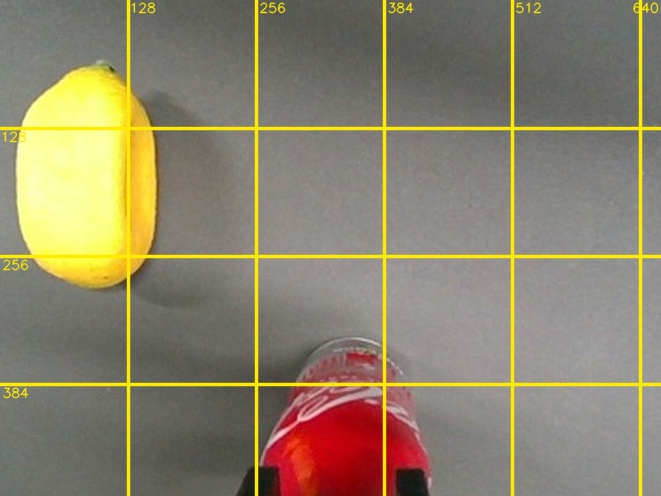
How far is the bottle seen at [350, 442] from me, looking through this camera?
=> about 170 mm
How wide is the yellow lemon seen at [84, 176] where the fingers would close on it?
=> about 53 mm
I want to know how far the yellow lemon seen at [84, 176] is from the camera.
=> about 240 mm
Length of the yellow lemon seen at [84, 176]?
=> about 84 mm
